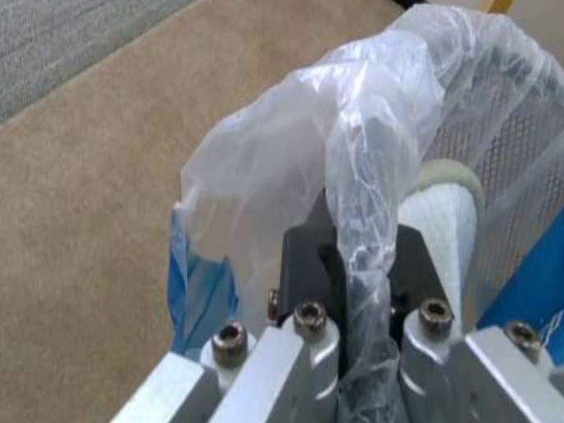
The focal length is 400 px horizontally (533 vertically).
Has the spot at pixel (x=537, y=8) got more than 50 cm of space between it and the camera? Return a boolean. true
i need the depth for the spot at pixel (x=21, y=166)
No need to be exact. 58 cm
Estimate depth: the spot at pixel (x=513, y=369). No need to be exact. 7 cm
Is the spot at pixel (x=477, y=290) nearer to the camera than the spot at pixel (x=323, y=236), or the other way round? the spot at pixel (x=323, y=236)
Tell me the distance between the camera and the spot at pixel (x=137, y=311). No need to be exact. 51 cm
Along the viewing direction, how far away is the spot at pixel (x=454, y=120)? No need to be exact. 17 cm
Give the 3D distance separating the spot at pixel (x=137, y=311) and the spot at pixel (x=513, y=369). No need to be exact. 50 cm
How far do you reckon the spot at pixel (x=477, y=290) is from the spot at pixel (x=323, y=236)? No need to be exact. 13 cm
